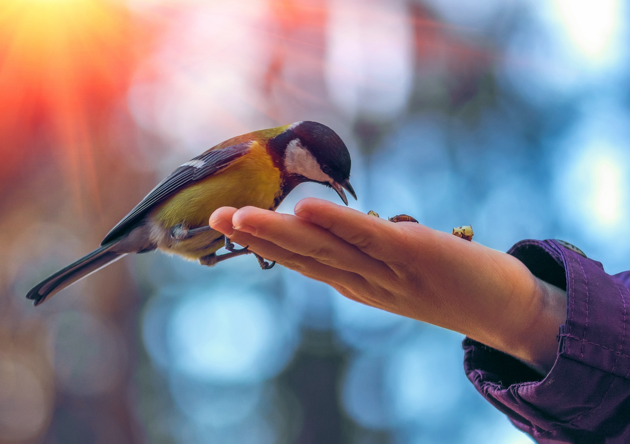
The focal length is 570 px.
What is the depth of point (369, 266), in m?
0.170
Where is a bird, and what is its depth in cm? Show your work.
Location: (210, 191)
Edges: (26, 295), (339, 138)
Apparent size = sqrt((339 - 26)^2 + (295 - 138)^2) = 350 px
Physical size ≈ 12.8 cm
Distance from the camera = focal length * physical size / apparent size = 570 * 12.8 / 350 = 20.8 cm
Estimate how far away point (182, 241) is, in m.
0.202
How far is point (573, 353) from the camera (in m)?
0.157
